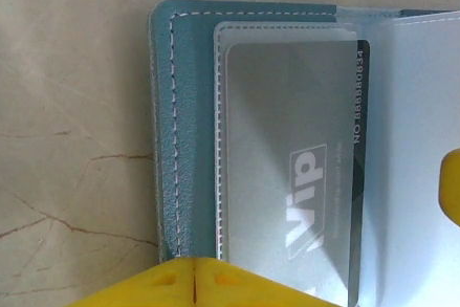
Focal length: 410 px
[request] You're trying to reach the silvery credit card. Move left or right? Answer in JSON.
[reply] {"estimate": "right"}
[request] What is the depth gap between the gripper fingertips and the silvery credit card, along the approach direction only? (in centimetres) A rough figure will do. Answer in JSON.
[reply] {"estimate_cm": 2}
